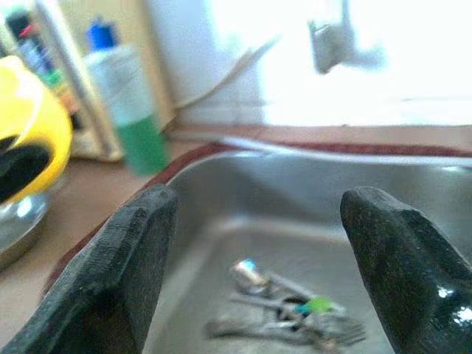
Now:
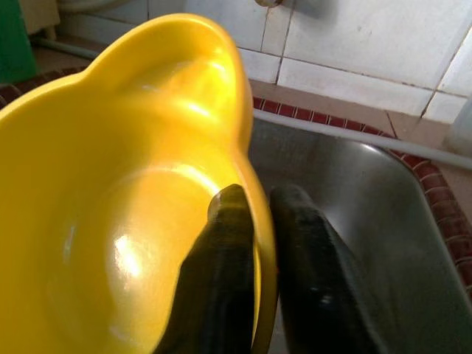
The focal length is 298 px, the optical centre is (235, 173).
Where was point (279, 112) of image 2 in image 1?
[354, 152]
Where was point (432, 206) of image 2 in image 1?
out of view
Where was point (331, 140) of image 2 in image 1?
[407, 168]
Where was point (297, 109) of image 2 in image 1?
[370, 145]
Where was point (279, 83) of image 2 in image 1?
[351, 124]
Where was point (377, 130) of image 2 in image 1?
[454, 149]
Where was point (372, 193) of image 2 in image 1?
[460, 210]
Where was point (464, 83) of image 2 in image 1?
out of view
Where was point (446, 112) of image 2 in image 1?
out of view
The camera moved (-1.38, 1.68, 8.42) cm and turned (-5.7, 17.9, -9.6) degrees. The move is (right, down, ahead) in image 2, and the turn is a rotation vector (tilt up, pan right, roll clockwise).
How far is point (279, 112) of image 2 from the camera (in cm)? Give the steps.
In image 1: (354, 152)
Lens distortion: small
With the camera's turn undone = (354, 152) rotated by (5.7, -17.9, 9.6) degrees = (260, 136)
Disparity in y = 136 - 112 = 24 px
Pixels from centre = 136 - 173 = -37 px
Depth = (focal length × move down - pixels from centre × move ahead) / disparity = (298 × 1.68 - (-37) × 8.42) / 24 = (500.64 - (-311.54)) / 24 = 812.18 / 24 = 33.8 cm
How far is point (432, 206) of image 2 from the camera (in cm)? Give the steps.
In image 1: out of view, so can't triangulate
Depth by eye ≈ 24.6 cm
